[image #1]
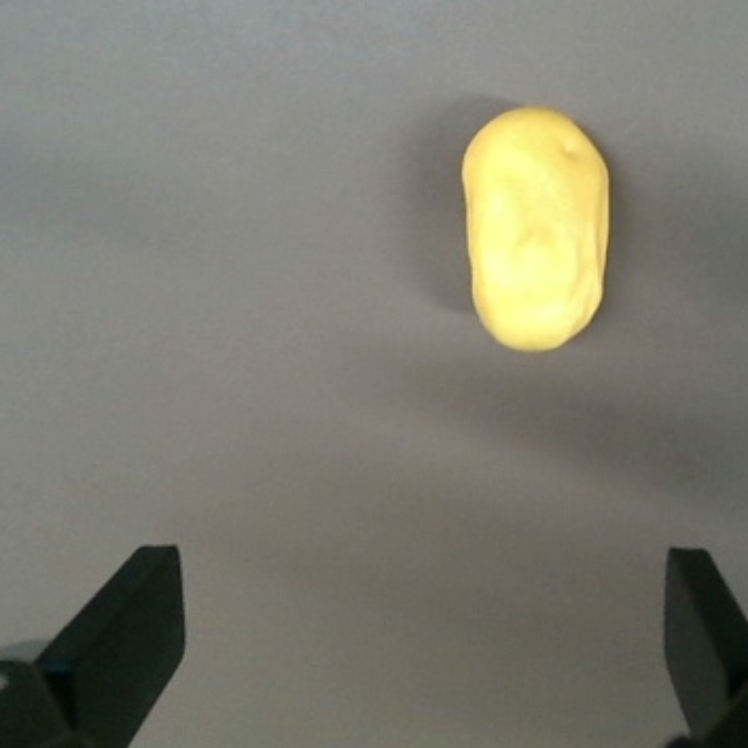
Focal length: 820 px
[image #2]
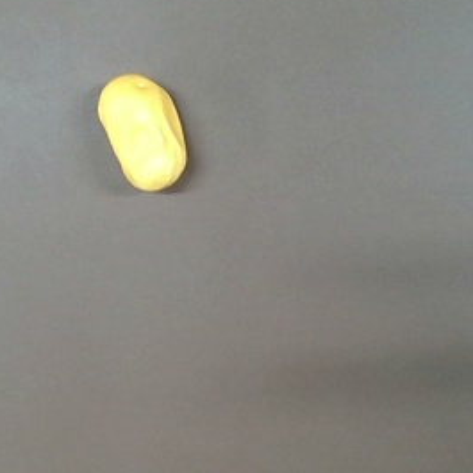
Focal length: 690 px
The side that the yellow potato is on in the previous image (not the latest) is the right.
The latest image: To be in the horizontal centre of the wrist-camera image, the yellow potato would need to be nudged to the right.
